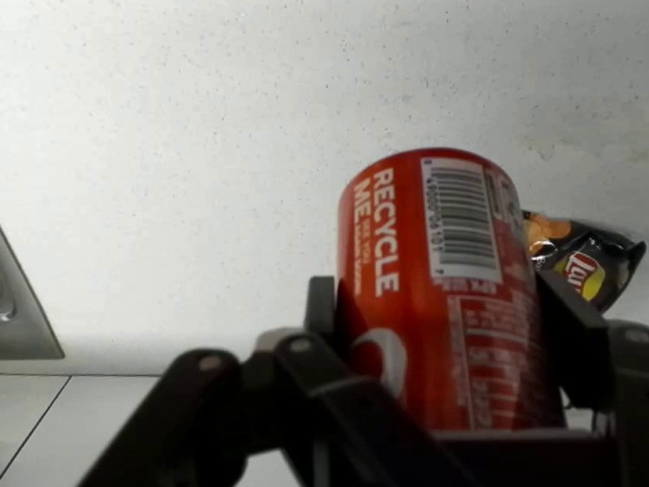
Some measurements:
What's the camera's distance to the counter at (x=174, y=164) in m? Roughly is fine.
0.66 meters
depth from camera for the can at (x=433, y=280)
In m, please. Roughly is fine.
0.14 meters
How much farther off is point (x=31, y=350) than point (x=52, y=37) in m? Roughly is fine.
0.28 meters
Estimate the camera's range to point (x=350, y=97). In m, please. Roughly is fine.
0.58 meters
